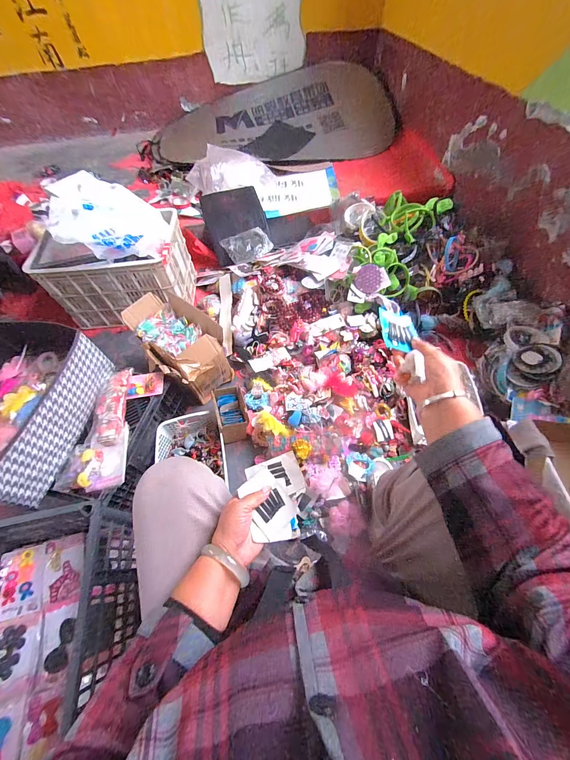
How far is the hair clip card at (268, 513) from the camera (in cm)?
44.2
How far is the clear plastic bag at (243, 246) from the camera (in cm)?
131.4
